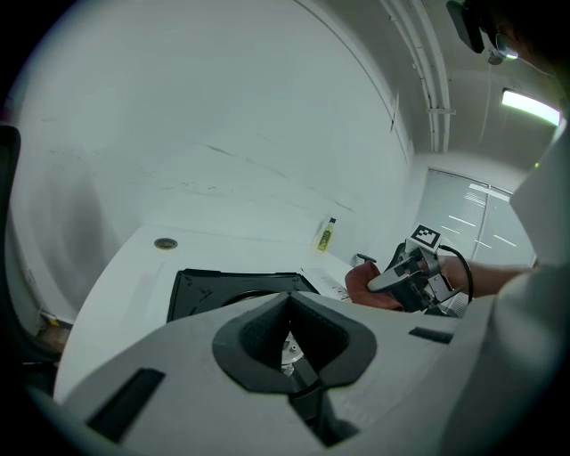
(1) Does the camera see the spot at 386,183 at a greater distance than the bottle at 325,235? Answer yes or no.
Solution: yes
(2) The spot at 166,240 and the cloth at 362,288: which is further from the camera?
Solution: the spot at 166,240
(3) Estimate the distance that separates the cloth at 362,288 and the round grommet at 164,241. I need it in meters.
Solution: 0.525 m
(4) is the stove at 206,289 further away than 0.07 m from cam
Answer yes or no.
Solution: yes
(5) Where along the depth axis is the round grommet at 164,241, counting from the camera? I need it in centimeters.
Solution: 31.9 cm
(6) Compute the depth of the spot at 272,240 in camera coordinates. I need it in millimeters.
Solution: 665 mm
